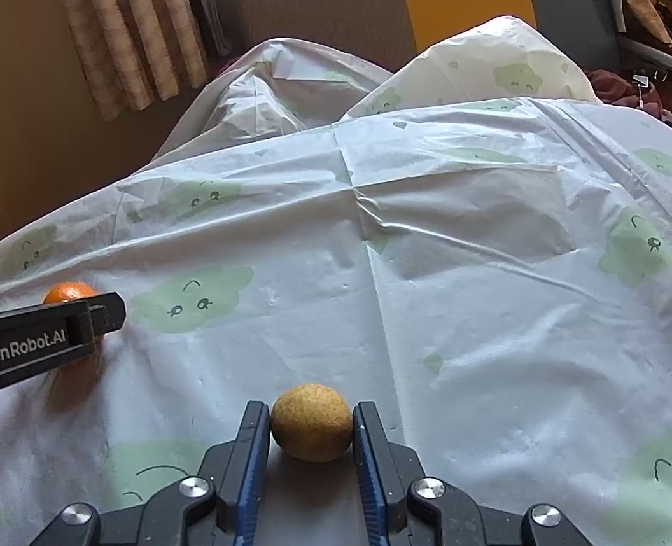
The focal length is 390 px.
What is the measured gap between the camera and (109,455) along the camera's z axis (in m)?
0.125

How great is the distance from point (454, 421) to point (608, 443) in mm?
57

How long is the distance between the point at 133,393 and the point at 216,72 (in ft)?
3.078

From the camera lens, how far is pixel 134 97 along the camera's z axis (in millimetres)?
779

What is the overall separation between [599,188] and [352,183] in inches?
5.60

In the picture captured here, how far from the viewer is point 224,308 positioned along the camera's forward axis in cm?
17.7

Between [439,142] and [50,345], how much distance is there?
250 mm

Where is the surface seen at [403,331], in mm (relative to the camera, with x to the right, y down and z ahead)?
(27, 22, 150)

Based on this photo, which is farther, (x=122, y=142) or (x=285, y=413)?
(x=122, y=142)

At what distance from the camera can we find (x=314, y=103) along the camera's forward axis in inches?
23.54

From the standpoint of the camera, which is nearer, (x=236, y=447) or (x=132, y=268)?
(x=236, y=447)

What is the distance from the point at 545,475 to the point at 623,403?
0.142 ft

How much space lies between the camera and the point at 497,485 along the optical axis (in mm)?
98

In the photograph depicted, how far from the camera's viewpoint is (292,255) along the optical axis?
7.65 inches

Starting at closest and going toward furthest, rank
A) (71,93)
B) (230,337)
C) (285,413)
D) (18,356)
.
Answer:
(18,356), (285,413), (230,337), (71,93)

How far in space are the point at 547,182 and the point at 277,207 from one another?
0.153 m

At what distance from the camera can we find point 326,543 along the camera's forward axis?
0.309 ft

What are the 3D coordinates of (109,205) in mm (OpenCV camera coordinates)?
(-173, -56, 264)

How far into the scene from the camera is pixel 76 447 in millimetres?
129

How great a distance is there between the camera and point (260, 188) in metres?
0.235

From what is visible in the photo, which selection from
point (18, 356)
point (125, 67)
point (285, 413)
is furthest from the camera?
point (125, 67)

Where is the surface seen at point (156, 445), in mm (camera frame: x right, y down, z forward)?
(-68, 65, 127)

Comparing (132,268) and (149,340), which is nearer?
(149,340)
